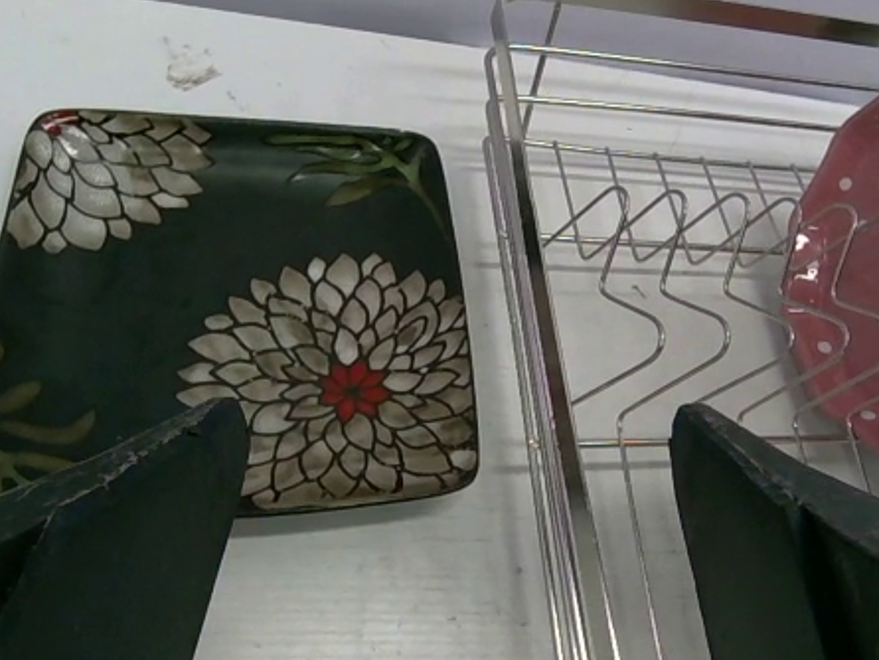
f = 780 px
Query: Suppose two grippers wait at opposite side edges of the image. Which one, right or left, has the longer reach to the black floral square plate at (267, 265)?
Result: right
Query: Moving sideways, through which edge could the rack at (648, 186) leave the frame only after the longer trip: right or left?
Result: left
